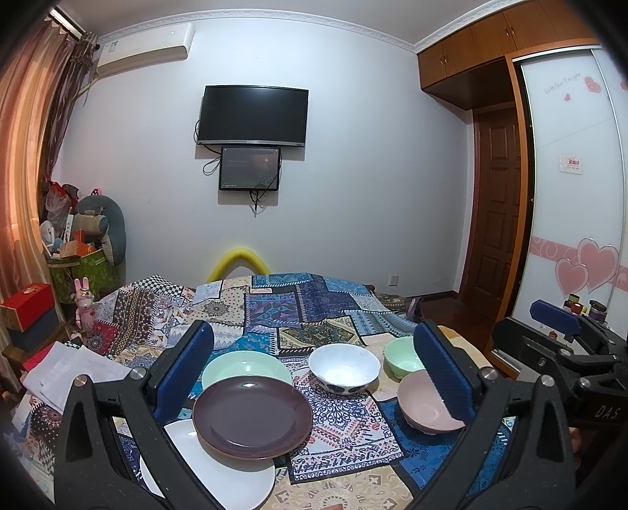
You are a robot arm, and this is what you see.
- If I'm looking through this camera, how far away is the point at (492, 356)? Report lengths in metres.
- 1.10 m
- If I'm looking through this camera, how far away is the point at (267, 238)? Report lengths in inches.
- 66 in
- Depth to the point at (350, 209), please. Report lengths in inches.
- 70 in
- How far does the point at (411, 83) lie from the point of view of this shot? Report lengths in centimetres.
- 166 cm
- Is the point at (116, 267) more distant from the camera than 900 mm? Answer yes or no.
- Yes
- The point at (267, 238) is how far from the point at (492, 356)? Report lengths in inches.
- 68 in
